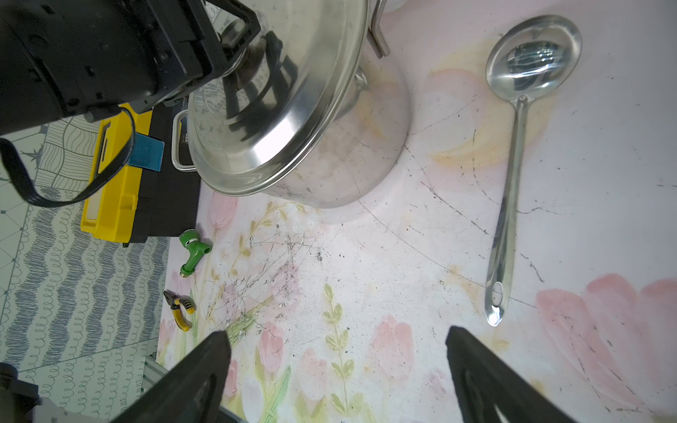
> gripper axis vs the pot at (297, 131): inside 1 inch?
No.
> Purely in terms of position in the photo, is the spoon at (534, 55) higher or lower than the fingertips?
The spoon at (534, 55) is higher in the photo.
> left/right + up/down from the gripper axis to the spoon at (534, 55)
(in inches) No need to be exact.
Right: 7 inches, up: 4 inches.
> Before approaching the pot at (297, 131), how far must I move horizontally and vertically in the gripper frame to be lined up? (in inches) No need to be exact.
Left: 1 inch, up: 2 inches.
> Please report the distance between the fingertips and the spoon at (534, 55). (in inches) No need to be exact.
12 inches.
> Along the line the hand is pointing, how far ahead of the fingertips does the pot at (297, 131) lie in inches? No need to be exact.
6 inches.
